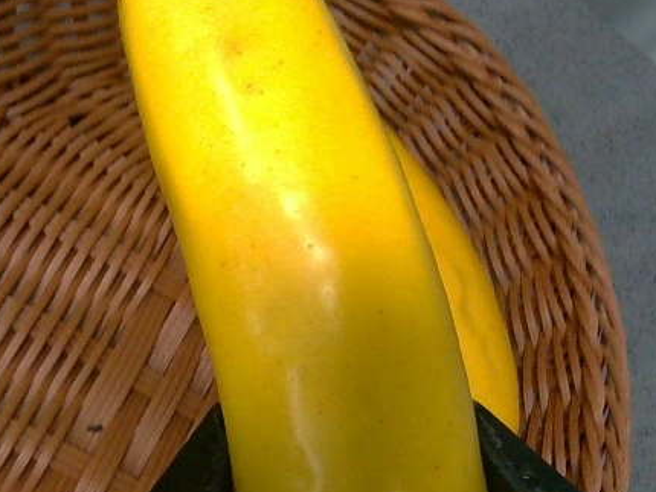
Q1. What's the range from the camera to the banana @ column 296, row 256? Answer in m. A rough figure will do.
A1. 0.08

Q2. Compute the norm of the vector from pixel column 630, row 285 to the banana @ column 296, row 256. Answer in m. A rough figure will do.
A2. 0.29

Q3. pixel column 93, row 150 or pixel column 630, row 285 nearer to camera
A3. pixel column 93, row 150

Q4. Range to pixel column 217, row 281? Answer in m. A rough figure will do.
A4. 0.08

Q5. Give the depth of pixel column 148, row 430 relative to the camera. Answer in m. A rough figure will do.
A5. 0.18

